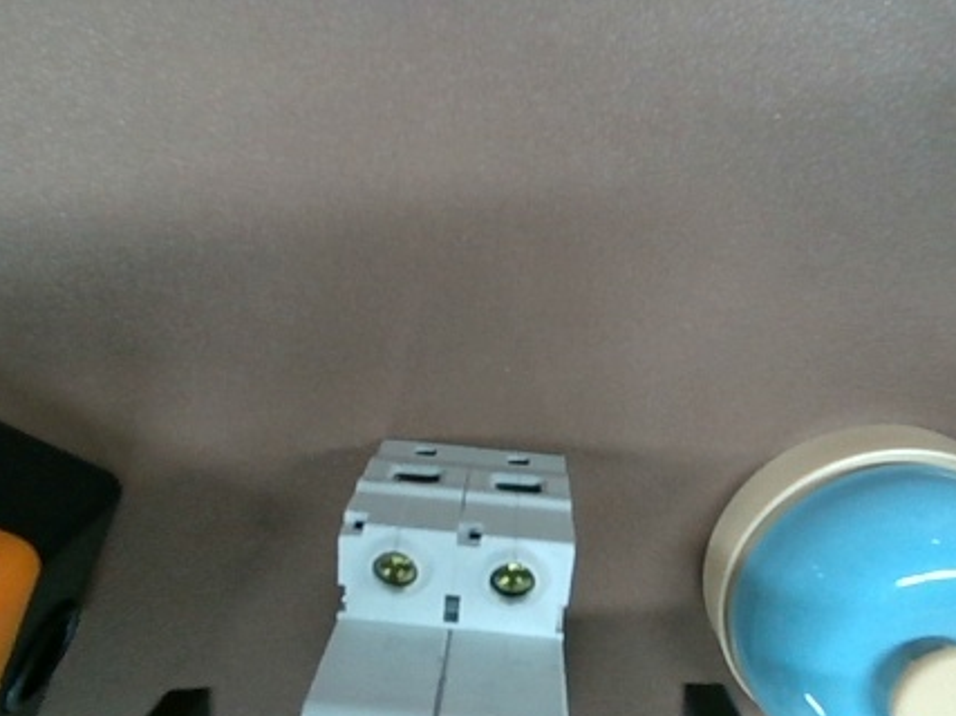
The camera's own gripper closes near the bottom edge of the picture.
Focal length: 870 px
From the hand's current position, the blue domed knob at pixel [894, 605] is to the right.
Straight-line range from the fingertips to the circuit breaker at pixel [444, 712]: 5.2 centimetres.
